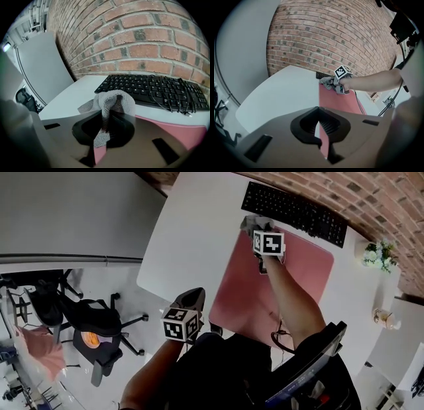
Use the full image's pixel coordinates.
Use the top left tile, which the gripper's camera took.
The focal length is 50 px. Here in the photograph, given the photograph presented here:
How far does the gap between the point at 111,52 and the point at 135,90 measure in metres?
0.20

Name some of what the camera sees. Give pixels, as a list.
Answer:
- light grey knitted cloth (115, 100)

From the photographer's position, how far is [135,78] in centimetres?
15.3

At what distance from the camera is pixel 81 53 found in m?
0.32

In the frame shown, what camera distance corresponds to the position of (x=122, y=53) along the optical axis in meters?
0.18

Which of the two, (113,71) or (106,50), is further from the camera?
(113,71)

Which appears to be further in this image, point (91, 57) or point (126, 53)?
point (91, 57)

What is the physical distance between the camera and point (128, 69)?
212 mm

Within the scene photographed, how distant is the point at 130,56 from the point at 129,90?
14.7cm

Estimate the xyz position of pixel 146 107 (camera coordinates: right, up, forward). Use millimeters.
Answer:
(98, -52, 91)

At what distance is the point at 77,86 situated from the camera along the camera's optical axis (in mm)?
297

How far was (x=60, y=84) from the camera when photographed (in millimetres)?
498

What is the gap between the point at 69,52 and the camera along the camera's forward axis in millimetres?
397

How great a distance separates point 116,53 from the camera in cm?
19.8

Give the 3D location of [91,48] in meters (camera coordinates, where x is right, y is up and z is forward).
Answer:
(-0.085, 0.222, 0.249)

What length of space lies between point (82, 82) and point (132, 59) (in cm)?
33.4

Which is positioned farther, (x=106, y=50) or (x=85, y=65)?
(x=85, y=65)

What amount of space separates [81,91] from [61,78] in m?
0.53
